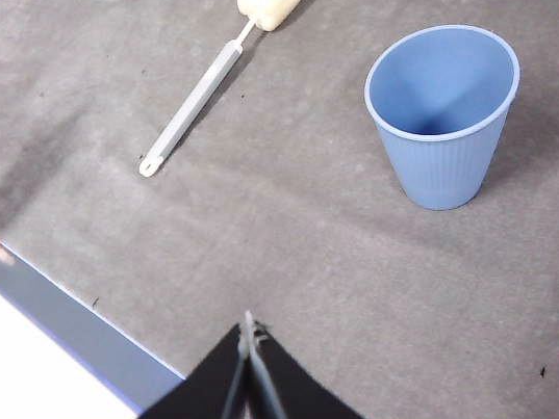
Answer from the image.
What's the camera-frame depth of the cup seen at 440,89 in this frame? About 320 millimeters from the camera.
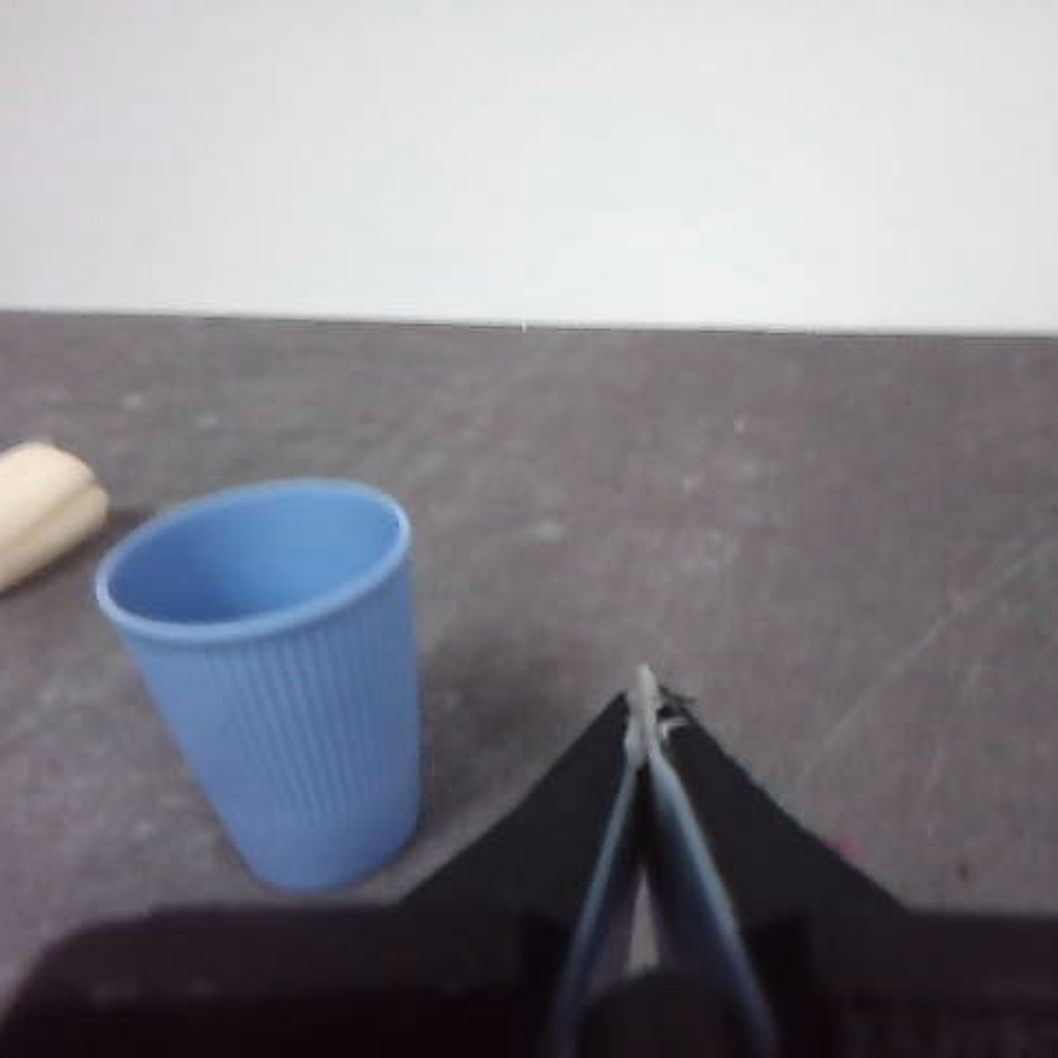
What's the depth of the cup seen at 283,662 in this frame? About 255 millimeters from the camera.
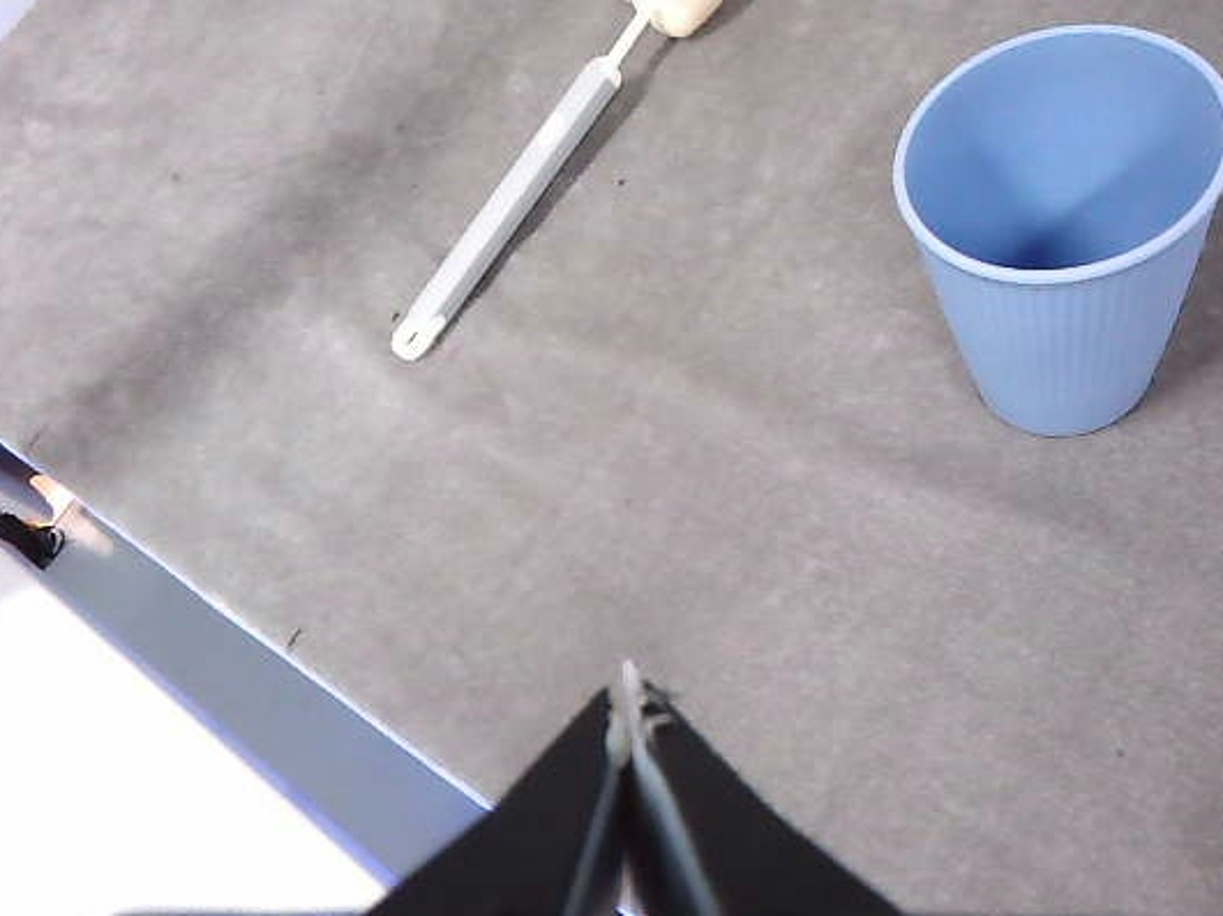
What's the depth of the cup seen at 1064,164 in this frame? About 318 millimeters from the camera.
